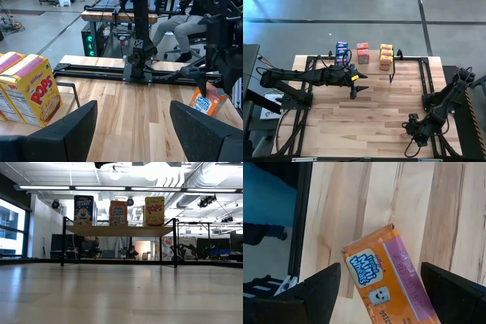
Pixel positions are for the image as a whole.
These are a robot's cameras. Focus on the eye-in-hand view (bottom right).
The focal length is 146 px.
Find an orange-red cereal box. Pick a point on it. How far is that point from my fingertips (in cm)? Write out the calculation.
Where the fingertips would meet: pixel (382, 268), depth ~ 10.9 cm
Orange-red cereal box: pixel (389, 280), depth ~ 9.4 cm
Forward = object depth - fingertip depth = 9.4 - 10.9 = -1.5 cm
Right of the fingertips ~ 0.3 cm
Down from the fingertips ~ 0.5 cm
Total distance = sqrt(forward**2 + right**2 + down**2) = sqrt((-1.5)**2 + 0.3**2 + 0.5**2) = 1.6 cm
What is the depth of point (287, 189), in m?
0.52
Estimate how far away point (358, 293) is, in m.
0.23
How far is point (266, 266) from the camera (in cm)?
122.4
